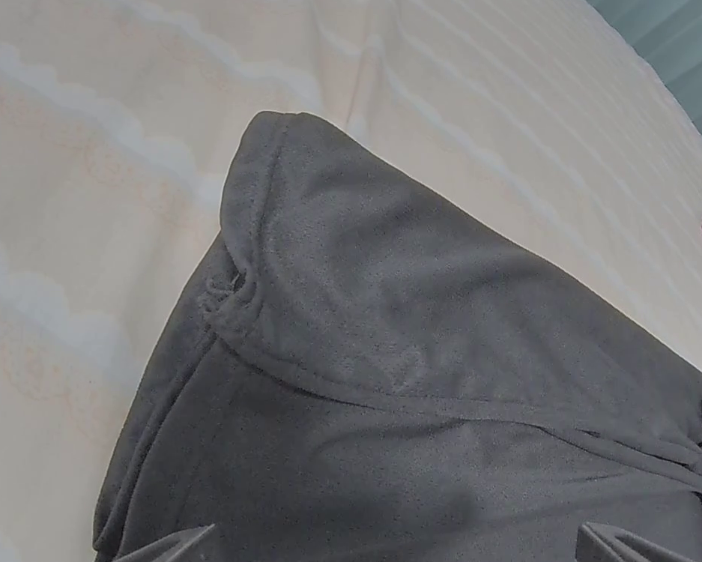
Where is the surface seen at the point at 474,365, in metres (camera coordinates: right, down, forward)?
(0.054, 0.036, 0.162)

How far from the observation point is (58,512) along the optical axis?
89 millimetres

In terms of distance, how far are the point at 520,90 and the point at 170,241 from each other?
1.092 feet

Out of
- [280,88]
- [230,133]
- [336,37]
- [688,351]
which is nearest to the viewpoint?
[230,133]

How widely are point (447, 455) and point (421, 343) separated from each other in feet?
0.156

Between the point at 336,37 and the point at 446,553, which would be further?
the point at 336,37

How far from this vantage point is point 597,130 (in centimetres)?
39.4

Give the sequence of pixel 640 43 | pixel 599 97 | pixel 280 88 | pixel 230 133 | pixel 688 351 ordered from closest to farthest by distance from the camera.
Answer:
pixel 230 133 → pixel 280 88 → pixel 688 351 → pixel 599 97 → pixel 640 43

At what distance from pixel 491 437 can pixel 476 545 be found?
4.8cm

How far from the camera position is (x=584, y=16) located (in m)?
0.733

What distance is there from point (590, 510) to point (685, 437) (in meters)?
0.152

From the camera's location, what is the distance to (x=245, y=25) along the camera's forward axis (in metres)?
0.204

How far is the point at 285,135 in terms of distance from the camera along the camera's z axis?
0.162 metres

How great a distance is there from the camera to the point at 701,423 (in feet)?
0.819

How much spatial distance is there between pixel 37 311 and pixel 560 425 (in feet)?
0.746

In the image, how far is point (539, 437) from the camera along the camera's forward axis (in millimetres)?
165

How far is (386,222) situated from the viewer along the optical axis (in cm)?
16.9

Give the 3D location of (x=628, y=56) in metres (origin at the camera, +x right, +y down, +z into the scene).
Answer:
(0.691, -0.615, 0.801)

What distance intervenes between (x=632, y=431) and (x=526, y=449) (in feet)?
0.323

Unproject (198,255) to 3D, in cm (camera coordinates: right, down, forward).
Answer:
(-5.7, -1.0, 14.3)

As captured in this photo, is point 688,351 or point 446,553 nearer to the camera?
point 446,553

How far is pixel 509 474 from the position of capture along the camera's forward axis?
0.490 ft

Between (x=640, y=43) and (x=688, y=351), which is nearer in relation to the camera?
(x=688, y=351)
